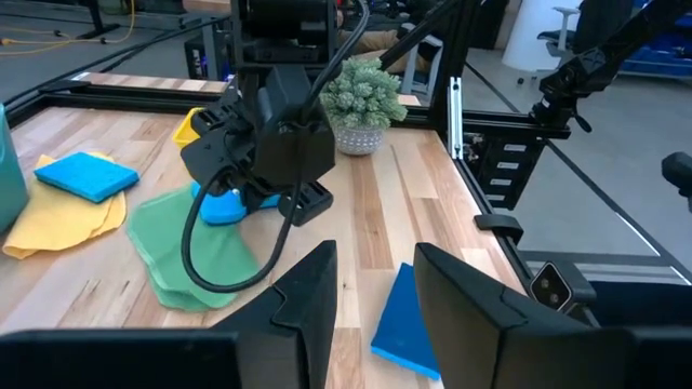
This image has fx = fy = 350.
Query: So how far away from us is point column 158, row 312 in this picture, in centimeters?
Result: Close to 31.9 cm.
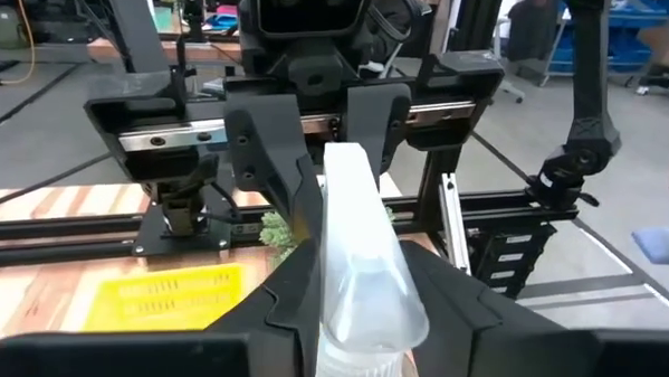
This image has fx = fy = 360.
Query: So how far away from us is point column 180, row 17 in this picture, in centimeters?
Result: Close to 165.8 cm.
